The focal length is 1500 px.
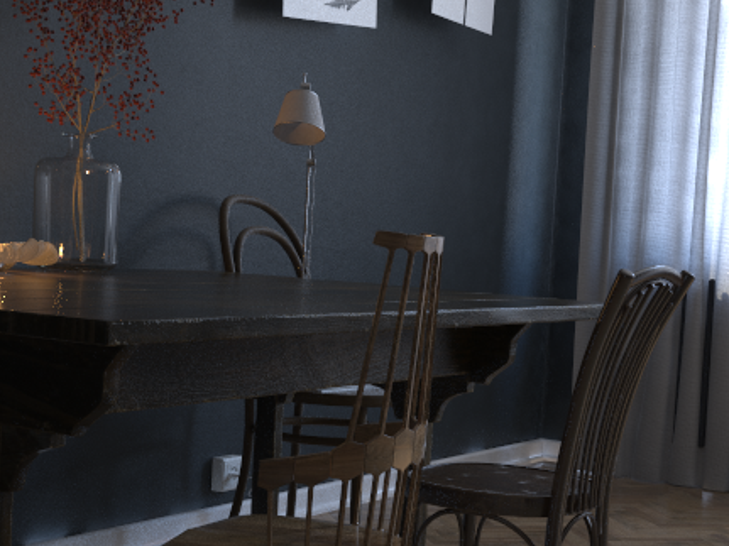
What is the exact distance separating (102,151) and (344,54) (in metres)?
1.08

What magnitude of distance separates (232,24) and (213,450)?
113 centimetres

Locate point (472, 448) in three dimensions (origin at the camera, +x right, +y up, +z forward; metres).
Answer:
(0.39, -0.63, 5.30)

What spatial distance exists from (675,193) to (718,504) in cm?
111

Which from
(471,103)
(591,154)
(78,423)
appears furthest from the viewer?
(591,154)

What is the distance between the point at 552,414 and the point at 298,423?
1.98m

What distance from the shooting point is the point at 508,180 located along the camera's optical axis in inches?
213

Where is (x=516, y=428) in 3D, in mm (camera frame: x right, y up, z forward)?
(571, -584, 5593)

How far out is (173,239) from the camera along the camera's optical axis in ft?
12.6

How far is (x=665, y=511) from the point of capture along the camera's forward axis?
476 cm

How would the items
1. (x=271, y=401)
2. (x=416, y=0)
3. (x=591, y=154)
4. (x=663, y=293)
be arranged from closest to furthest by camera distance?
1. (x=663, y=293)
2. (x=271, y=401)
3. (x=416, y=0)
4. (x=591, y=154)

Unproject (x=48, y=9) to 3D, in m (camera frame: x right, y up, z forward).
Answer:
(-0.66, 0.55, 3.21)

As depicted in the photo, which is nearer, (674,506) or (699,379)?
(674,506)

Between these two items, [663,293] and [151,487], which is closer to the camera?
[663,293]

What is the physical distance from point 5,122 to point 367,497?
1851 millimetres

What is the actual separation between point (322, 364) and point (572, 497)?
0.50m

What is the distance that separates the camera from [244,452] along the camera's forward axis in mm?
3777

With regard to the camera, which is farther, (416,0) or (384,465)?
(416,0)

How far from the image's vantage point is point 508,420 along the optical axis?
553 cm

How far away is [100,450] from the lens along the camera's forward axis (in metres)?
3.66

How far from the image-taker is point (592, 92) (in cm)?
545

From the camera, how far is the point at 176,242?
3853 millimetres

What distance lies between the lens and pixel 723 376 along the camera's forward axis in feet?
17.0
